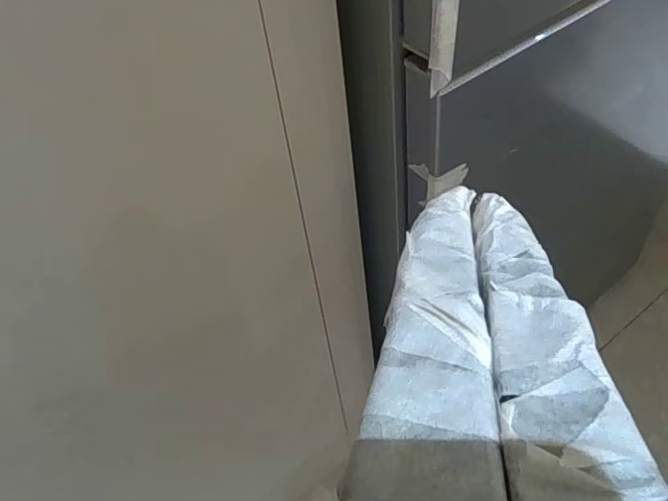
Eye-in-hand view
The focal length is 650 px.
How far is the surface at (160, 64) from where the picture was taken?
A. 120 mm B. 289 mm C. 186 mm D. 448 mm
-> D
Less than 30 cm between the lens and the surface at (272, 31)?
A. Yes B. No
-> B
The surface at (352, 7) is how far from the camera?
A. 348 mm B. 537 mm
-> B
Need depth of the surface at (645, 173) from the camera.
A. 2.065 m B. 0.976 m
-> B
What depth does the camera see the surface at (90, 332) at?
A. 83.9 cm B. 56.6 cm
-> B
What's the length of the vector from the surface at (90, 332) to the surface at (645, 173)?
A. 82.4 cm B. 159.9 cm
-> A
